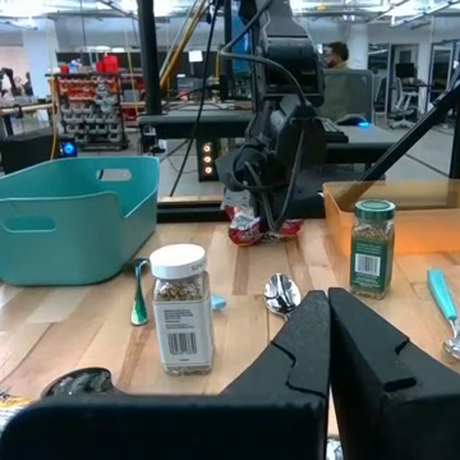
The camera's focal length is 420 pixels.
Q1. In the camera's view, which way would the spice jar near x=182, y=295 need to slide to line up with the teal handle near x=437, y=283: right or left?
A1. Right.

Q2. From the camera's view, is it untrue that the spice jar near x=182, y=295 is not to the left of the teal handle near x=437, y=283?
A2. Yes.

Q3. Suppose someone insists the spice jar near x=182, y=295 is not farther from the camera than the teal handle near x=437, y=283. Are they wrong or right?
A3. Right.

Q4. If a flash went off at the camera, which object would its light reach last, the teal handle near x=437, y=283 or the spice jar near x=182, y=295?
A4. The teal handle.

